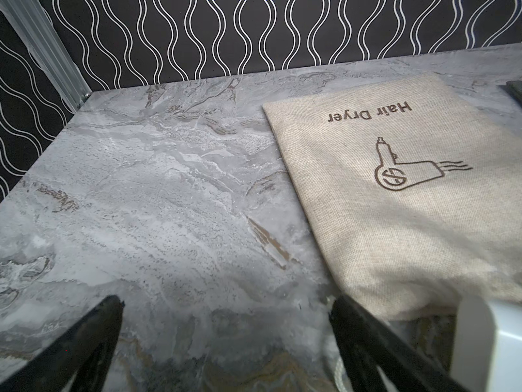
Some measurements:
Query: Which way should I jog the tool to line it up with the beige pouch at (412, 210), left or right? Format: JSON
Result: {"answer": "right"}
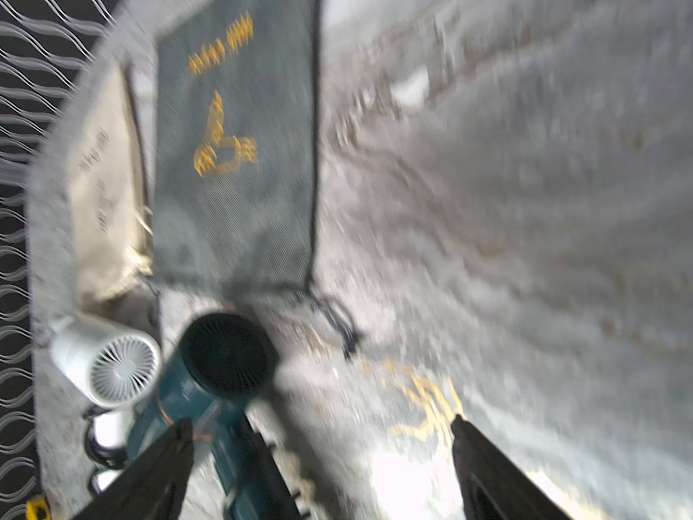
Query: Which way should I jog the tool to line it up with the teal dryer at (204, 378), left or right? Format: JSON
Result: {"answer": "left"}
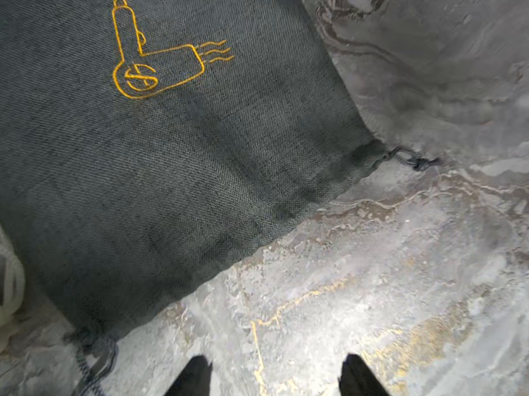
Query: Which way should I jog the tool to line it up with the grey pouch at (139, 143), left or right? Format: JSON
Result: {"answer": "left"}
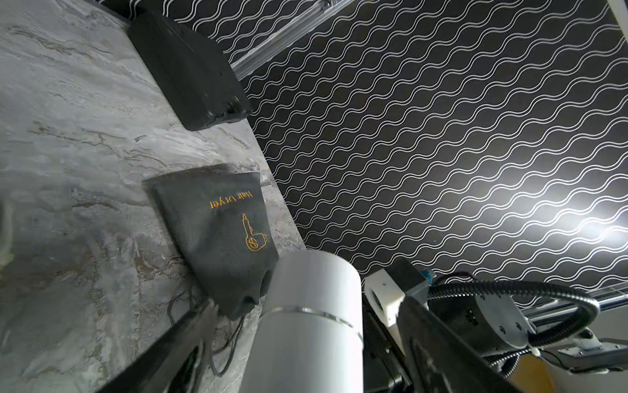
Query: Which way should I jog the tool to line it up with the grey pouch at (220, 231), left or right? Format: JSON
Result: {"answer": "left"}
